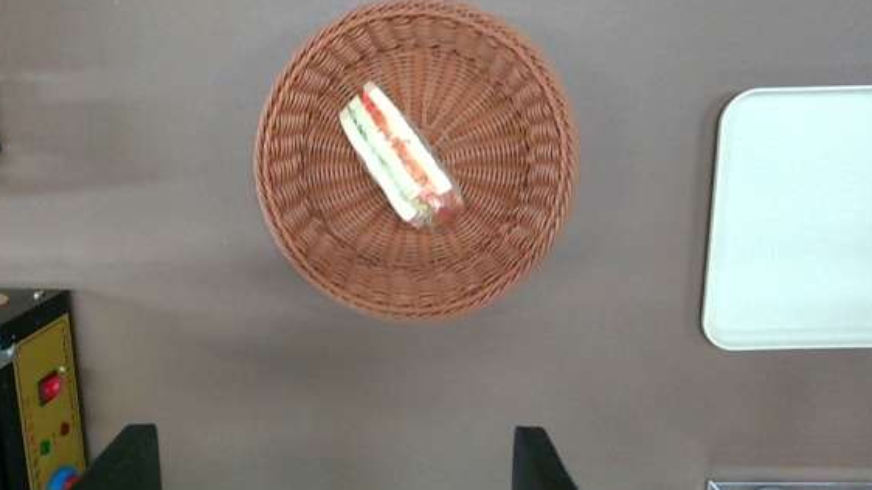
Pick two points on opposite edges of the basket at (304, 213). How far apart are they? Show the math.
Actual size ≈ 29.2 cm
Edge pixels: (255, 158), (577, 158)
Size in pixels = 577 - 255 = 322 px
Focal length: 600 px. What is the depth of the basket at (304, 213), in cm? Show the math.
Depth = focal length × actual size / size in pixels = 600 × 29.2 / 322 = 54.4 cm
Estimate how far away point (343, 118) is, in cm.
55.4
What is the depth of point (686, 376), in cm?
64.1
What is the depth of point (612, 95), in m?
0.584
